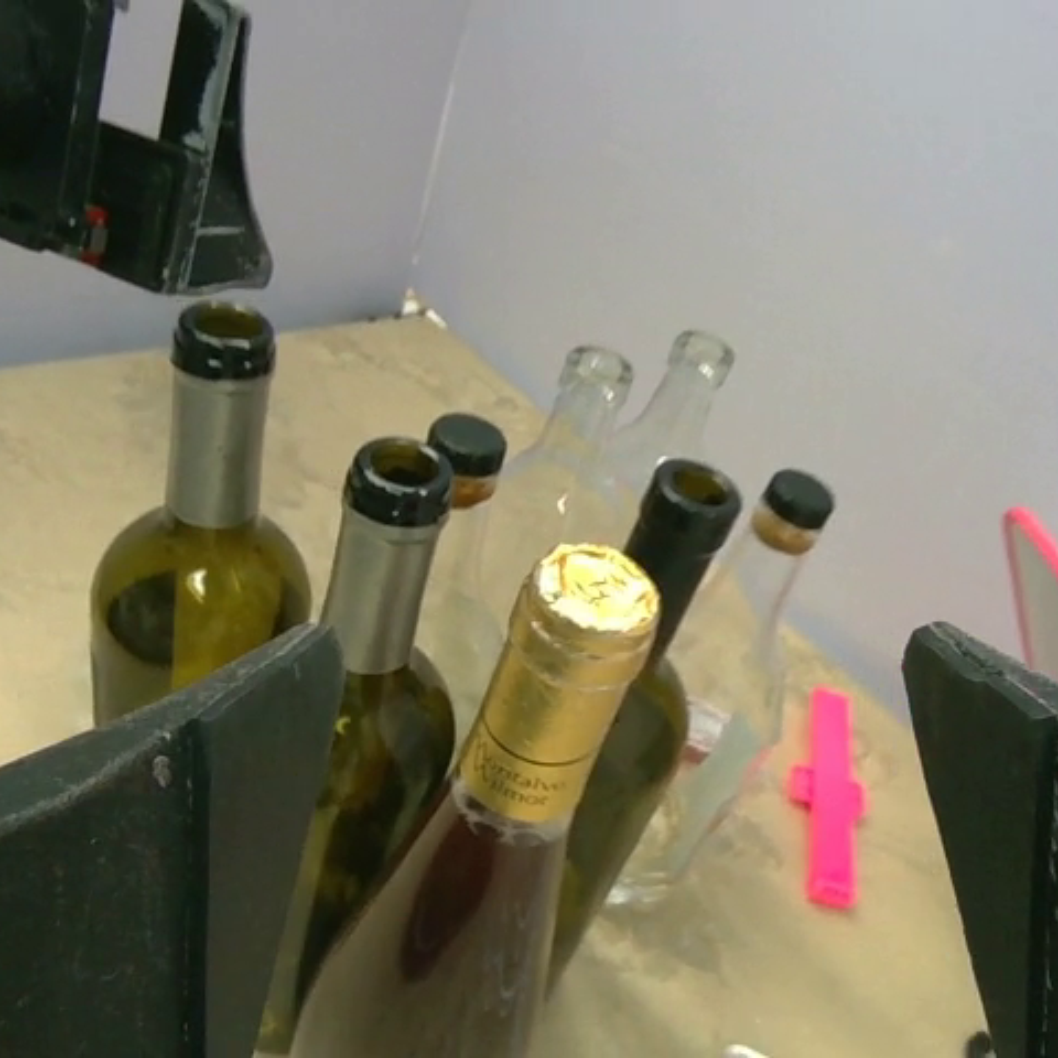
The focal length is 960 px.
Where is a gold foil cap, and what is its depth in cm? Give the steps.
Location: (585, 611)
Opposite edges: (501, 661), (617, 703)
Size in pixels = √((617 − 501)² + (703 − 661)²) = 123 px
True size ≈ 2.6 cm
Depth = focal length × true size ÷ size in pixels = 960 × 2.6 ÷ 123 = 20.3 cm
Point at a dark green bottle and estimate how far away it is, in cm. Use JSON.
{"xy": [688, 505], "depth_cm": 28.6}
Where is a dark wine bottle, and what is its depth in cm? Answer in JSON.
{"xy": [430, 990], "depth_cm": 25.5}
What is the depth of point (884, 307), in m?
0.633
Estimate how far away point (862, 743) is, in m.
0.669
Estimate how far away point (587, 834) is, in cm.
34.8
